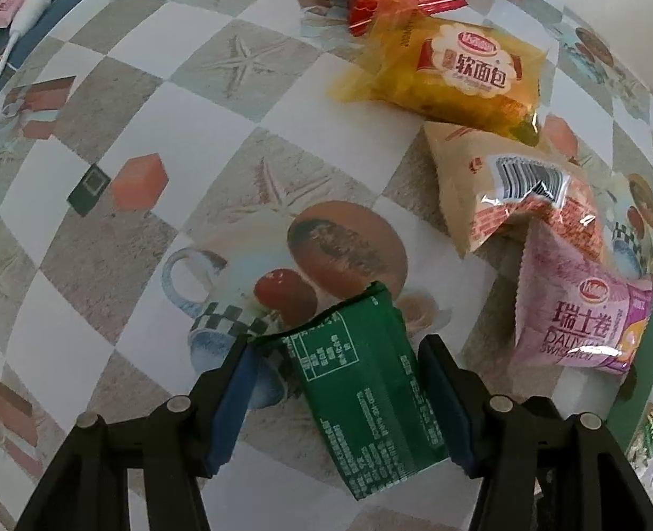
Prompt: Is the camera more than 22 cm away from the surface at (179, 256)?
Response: no

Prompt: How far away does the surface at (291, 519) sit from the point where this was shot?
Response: Roughly 11.5 cm.

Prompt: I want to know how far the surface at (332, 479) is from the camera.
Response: Its depth is about 12.0 cm.

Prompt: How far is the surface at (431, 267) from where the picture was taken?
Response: About 13.8 cm from the camera.

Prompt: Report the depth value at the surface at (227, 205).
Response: Roughly 13.6 cm.

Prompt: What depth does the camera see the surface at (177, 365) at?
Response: I'd say 12.3 cm.

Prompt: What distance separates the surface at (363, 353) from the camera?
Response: Looks like 10.8 cm.

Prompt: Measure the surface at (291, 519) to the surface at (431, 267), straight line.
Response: Best guess: 13.3 cm.

